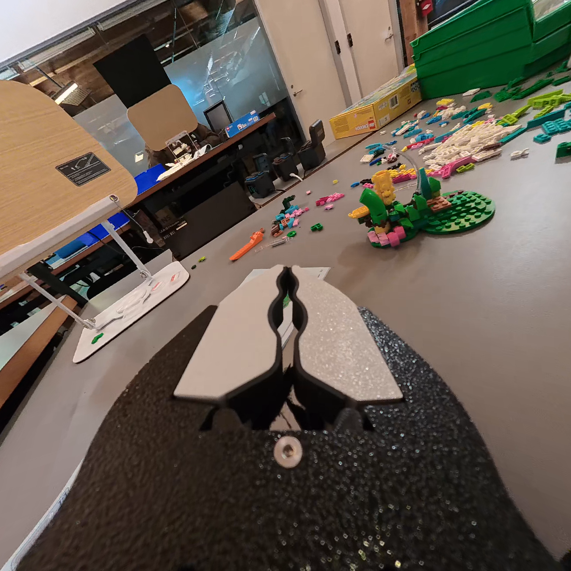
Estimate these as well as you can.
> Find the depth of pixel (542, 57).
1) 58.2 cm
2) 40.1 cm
2)
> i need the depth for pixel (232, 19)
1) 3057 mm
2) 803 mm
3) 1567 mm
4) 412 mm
1)
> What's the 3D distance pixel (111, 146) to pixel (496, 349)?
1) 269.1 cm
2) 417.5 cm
2)
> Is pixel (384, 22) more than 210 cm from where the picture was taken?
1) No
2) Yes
2)
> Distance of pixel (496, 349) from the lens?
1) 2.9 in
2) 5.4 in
2)
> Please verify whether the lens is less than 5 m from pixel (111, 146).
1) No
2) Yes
2)
